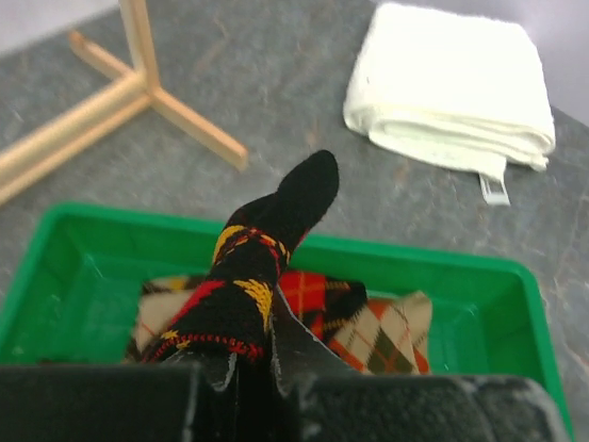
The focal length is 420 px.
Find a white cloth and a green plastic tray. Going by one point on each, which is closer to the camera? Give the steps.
White cloth: at (446, 92), depth ≈ 43.7 cm
Green plastic tray: at (70, 307), depth ≈ 33.3 cm
Compare the depths: 33.3 < 43.7
Closer: green plastic tray
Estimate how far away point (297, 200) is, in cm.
13.1
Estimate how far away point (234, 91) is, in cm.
47.9
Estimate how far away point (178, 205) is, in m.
0.39
